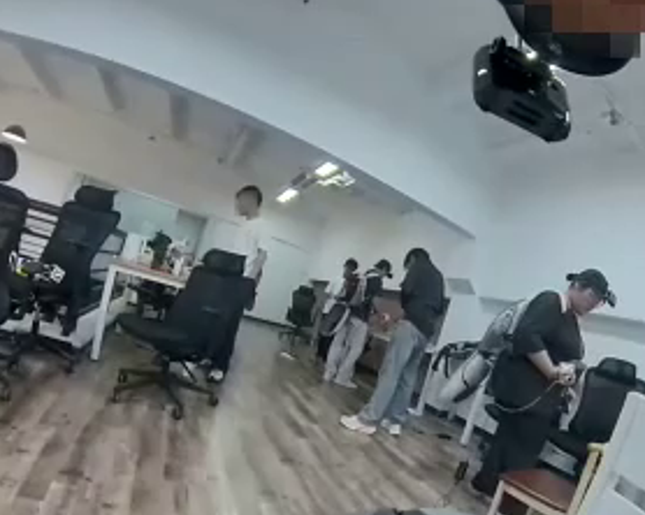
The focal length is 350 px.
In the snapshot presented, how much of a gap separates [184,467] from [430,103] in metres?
3.800

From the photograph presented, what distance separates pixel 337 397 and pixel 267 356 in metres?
1.535

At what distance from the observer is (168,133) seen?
17.734 ft

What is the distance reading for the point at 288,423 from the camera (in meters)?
2.251

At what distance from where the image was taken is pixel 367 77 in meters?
3.322

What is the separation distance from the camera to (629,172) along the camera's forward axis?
245.7 centimetres

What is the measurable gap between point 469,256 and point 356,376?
2.252m

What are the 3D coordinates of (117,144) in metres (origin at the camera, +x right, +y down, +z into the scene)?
(-3.055, -1.750, 5.118)

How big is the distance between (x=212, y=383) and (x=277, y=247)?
3514 mm

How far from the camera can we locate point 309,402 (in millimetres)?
2911

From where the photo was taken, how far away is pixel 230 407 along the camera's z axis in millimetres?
2282

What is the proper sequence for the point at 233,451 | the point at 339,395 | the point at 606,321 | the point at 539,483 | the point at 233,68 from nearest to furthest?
the point at 539,483
the point at 233,451
the point at 606,321
the point at 233,68
the point at 339,395

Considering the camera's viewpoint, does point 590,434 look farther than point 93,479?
Yes

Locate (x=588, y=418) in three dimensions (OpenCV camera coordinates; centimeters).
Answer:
(202.3, 116.9, 197.8)

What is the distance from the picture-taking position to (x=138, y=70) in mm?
2628

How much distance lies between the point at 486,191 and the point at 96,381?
4.133m

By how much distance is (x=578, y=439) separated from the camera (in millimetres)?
1868

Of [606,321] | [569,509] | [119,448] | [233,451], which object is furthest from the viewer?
[606,321]

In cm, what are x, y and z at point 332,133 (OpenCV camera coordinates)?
(7.3, -112.0, 320.6)

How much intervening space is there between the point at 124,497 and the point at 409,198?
3296 millimetres

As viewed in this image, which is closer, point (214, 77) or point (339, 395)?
point (214, 77)

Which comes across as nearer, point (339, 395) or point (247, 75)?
point (247, 75)

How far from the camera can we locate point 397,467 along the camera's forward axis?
1873mm
